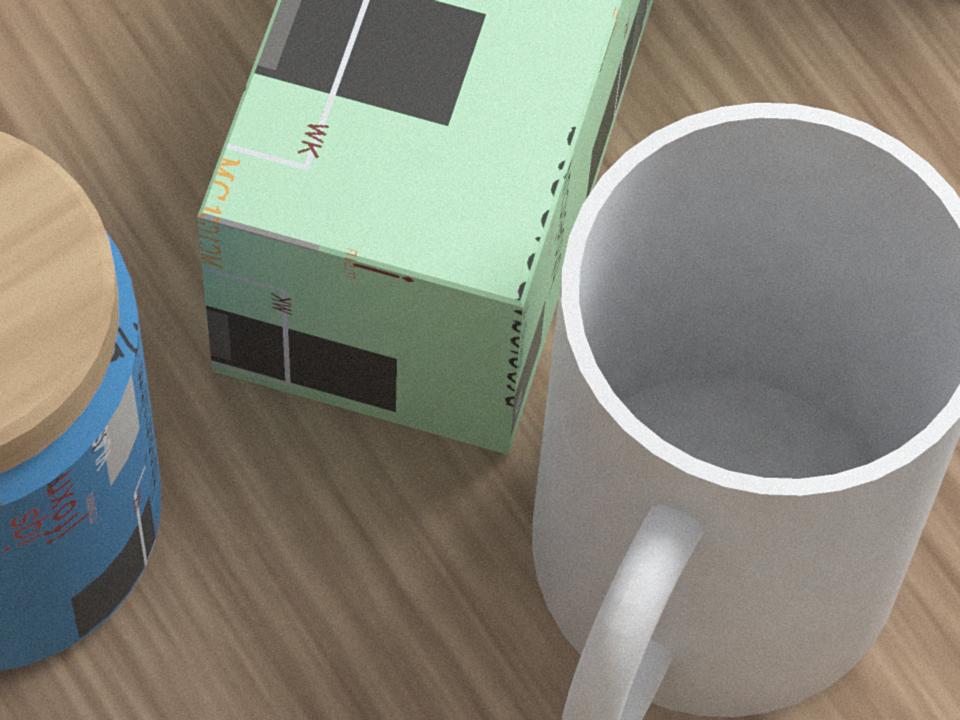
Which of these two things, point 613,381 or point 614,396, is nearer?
point 614,396

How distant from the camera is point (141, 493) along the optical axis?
2.165ft

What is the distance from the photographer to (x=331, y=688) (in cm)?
68.4

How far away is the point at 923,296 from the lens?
633mm

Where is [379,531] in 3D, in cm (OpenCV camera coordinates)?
(-2.0, 3.5, 69.8)

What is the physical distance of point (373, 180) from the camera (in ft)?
2.14

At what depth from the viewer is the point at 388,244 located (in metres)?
0.65

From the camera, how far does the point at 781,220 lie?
25.41 inches

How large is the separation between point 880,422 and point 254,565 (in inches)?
5.08

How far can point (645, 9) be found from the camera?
29.02 inches

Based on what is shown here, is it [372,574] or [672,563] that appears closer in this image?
[672,563]

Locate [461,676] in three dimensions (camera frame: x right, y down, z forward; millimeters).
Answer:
(-4, 63, 686)

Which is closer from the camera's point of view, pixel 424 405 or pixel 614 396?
pixel 614 396

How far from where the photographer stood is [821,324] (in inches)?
26.63

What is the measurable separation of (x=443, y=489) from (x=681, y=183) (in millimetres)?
106

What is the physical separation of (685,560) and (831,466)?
115 mm

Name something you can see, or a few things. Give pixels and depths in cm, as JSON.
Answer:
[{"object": "mug", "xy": [753, 362], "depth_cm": 70.2}]

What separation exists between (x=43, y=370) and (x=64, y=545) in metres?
0.05
